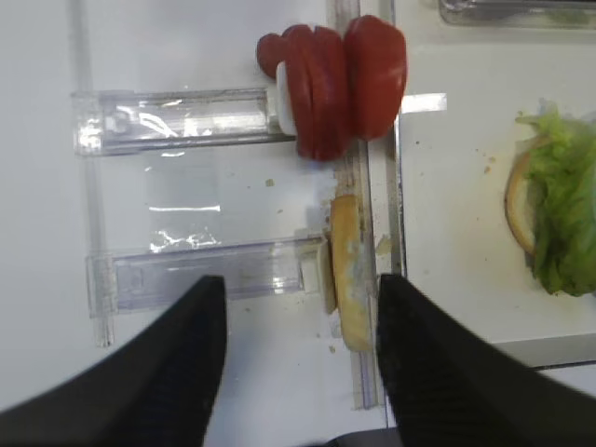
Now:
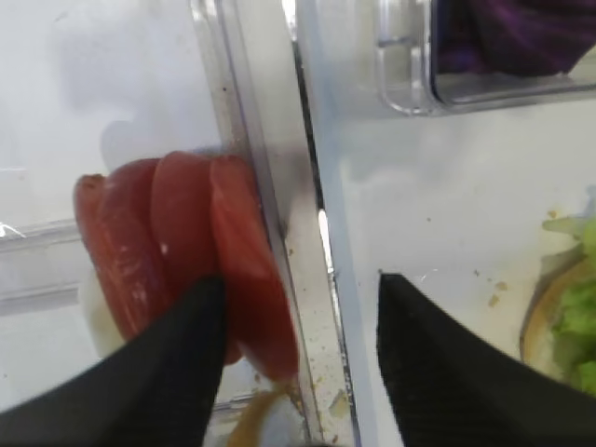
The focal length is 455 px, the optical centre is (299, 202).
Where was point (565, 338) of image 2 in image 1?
[533, 181]
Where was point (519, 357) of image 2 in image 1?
[504, 211]
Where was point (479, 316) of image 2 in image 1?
[478, 180]
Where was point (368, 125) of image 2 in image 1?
[414, 47]
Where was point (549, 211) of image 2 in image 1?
[518, 111]
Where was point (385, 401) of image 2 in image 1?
[414, 244]
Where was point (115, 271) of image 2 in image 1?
[298, 57]
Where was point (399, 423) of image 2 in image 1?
on the gripper
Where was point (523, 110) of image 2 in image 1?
[501, 48]
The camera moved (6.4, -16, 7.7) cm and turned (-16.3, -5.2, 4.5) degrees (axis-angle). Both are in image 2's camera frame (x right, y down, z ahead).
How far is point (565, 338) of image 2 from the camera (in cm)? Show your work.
In image 1: (533, 181)
Lens distortion: small
Corrected for the turn = (533, 181) rotated by (16.3, 5.2, -4.5) degrees = (597, 18)
Shift in y = 18 - 338 = -320 px
Pixels from centre = 18 - 202 = -184 px
Depth = (focal length · move down - pixels from centre · move ahead) / shift = (455 · (-16) - (-184) · 7.7) / (-320) = (-7280 - (-1416.8)) / (-320) = -5863.2 / (-320) = 18.3 cm
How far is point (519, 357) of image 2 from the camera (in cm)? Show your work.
In image 1: (504, 211)
Lens distortion: small
Corrected for the turn = (504, 211) rotated by (16.3, 5.2, -4.5) degrees = (561, 56)
Shift in y = 56 - 357 = -301 px
Pixels from centre = 56 - 202 = -146 px
Depth = (focal length · move down - pixels from centre · move ahead) / shift = (455 · (-16) - (-146) · 7.7) / (-301) = (-7280 - (-1124.2)) / (-301) = -6155.8 / (-301) = 20.5 cm
